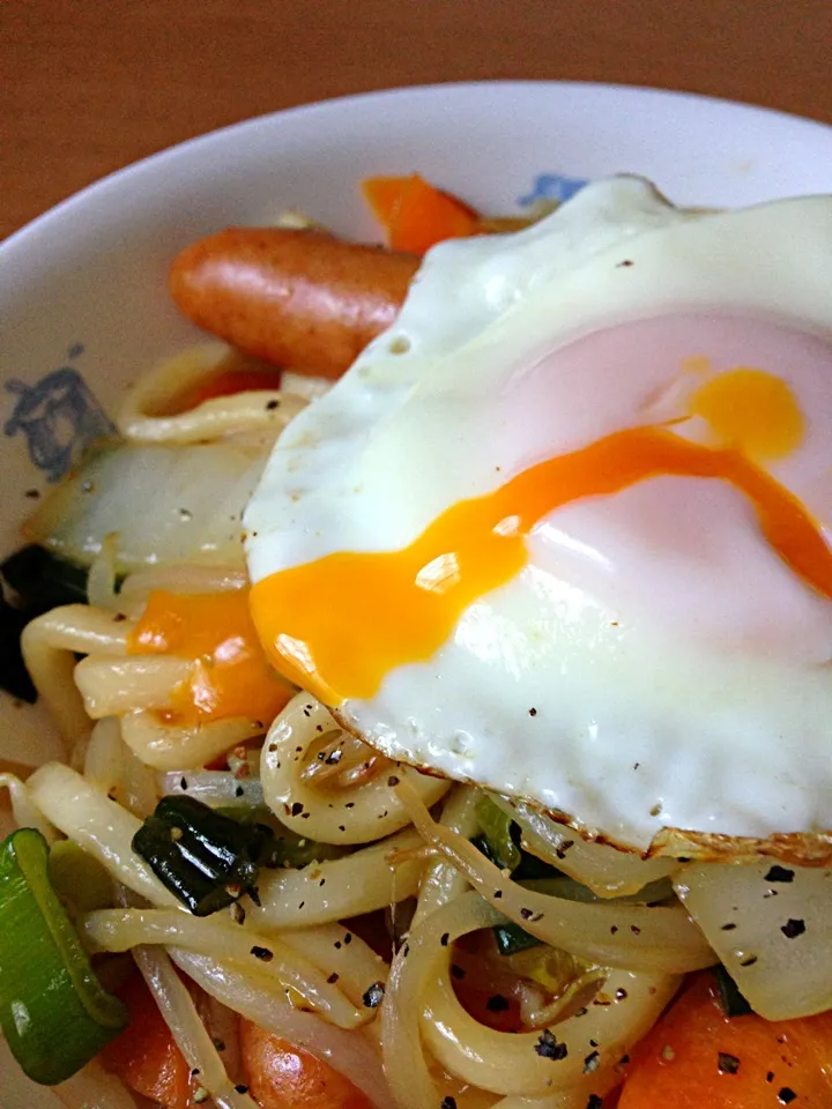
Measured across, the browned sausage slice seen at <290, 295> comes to 2 cm.
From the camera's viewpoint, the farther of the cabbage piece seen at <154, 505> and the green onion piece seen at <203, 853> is the cabbage piece.
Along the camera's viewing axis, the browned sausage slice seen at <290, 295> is 24 cm out.
